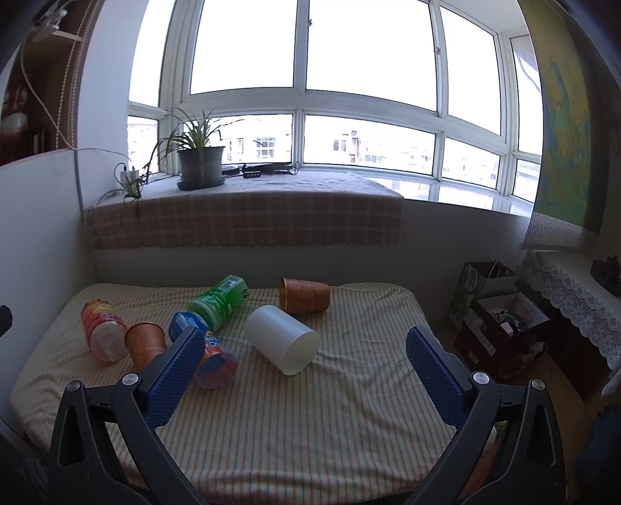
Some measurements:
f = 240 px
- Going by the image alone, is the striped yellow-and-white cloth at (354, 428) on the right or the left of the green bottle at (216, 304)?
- Right
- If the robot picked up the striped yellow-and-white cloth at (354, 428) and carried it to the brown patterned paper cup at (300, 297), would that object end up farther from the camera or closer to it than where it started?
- Farther
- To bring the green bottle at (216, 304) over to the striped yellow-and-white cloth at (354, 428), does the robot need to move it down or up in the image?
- Down
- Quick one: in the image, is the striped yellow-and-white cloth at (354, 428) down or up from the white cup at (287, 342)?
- Down
